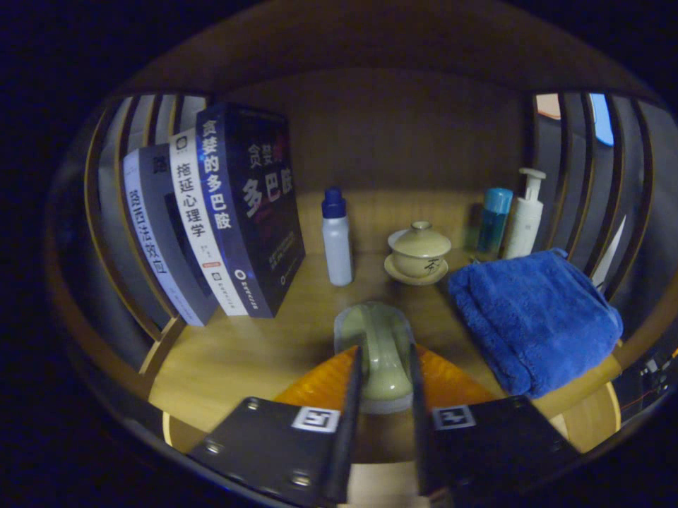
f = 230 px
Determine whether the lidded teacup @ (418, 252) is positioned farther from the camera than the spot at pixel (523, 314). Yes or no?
yes

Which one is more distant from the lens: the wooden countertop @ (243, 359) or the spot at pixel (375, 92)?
The spot at pixel (375, 92), by depth.

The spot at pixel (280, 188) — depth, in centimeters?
It's 27.6cm away.

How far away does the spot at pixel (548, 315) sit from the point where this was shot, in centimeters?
Approximately 12.7cm.

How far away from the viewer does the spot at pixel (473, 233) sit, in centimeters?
Estimated at 35.4cm.

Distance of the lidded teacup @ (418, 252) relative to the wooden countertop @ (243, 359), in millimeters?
Straight line: 236mm.

